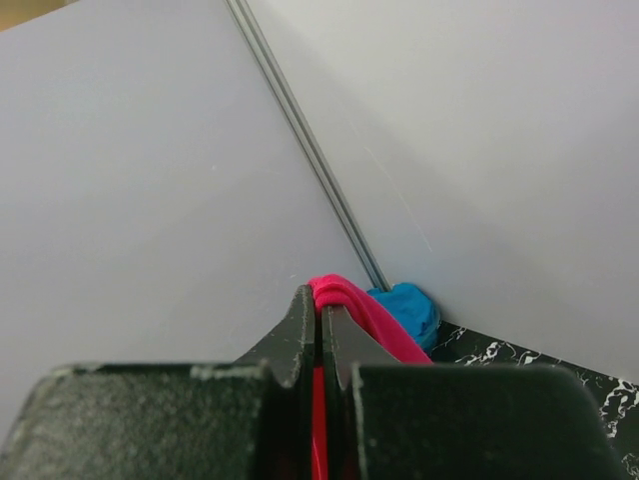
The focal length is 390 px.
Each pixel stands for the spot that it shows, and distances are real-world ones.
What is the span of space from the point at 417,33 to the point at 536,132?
21.0 centimetres

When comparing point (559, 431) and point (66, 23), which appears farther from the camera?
point (66, 23)

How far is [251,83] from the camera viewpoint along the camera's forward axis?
831 millimetres

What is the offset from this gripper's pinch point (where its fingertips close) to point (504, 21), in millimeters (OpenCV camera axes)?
(212, -277, 298)

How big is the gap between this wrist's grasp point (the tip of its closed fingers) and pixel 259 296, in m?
0.761

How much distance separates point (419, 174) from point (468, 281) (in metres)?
0.250

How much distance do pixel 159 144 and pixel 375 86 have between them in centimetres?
42.3

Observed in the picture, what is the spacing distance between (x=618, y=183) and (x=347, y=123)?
0.458 m

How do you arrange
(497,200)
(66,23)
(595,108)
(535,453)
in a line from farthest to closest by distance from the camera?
(66,23) > (497,200) > (595,108) > (535,453)

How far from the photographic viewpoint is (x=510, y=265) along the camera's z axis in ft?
2.216

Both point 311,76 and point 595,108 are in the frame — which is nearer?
point 595,108

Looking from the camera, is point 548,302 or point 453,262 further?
point 453,262

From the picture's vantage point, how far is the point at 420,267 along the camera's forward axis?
88.7cm

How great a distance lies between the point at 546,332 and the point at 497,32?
0.529 meters

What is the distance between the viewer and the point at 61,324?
2.288 feet

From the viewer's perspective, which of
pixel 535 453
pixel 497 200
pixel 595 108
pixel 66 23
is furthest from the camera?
pixel 66 23

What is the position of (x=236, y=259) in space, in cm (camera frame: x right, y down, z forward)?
(-19.0, 3.3, 85.4)

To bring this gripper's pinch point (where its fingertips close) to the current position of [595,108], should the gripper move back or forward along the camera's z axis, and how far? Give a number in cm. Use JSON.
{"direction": "forward", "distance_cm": 28.2}

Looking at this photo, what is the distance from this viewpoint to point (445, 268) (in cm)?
82.2

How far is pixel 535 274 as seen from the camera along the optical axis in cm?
64.4

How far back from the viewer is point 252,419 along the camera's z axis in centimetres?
3.4

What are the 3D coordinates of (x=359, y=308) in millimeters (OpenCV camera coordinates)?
(12, 21, 128)

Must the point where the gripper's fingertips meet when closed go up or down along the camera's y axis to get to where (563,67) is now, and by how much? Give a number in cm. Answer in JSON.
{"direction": "up", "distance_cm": 21.6}

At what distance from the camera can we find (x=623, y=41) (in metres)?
0.380

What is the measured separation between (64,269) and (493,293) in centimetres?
79.8

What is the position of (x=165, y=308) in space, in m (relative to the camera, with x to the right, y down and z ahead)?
(-0.320, 0.129, 0.787)

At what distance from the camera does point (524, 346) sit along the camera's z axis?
0.791 metres
